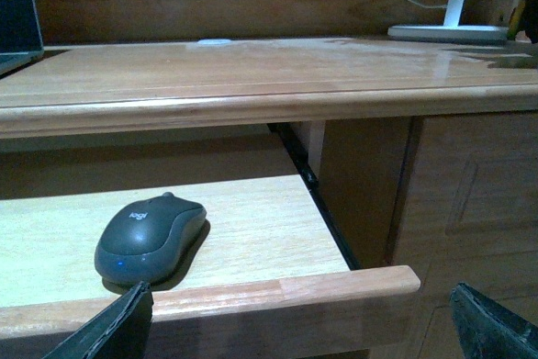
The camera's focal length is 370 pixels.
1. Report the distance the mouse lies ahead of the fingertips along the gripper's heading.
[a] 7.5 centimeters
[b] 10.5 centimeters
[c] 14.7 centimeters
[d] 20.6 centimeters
b
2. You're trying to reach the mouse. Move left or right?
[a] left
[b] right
a
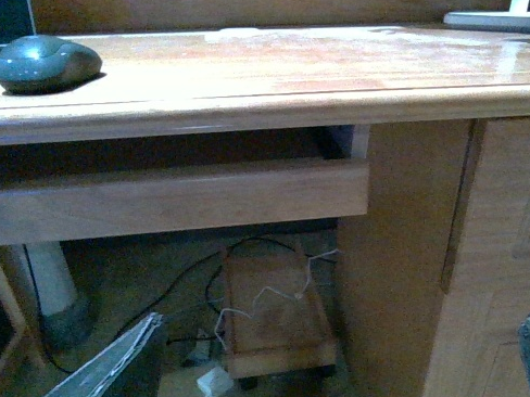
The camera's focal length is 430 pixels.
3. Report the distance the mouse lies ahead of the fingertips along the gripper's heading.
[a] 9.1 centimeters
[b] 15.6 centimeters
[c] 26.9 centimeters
c
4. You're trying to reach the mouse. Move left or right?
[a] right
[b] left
b
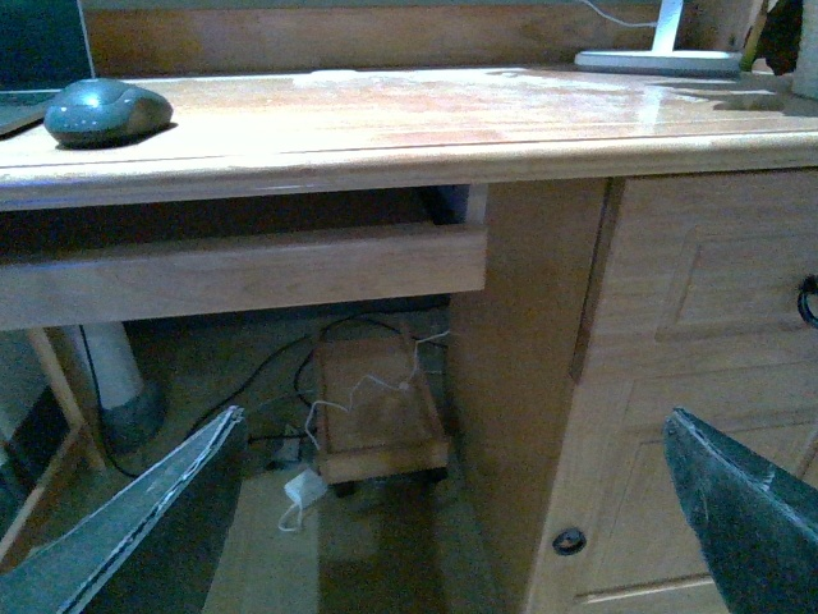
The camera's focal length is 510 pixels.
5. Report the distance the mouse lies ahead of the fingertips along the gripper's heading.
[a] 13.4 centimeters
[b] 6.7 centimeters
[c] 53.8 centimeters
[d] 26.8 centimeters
d
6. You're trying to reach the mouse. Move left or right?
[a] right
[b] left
b
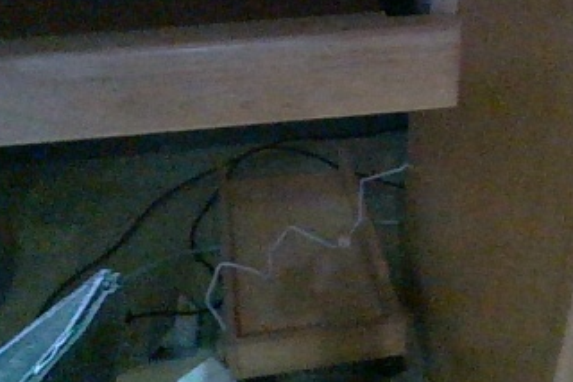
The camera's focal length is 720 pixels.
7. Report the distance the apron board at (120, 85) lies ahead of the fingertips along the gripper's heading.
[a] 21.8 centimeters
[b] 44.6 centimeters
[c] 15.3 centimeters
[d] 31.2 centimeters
a
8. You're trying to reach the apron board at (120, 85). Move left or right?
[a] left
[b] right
a
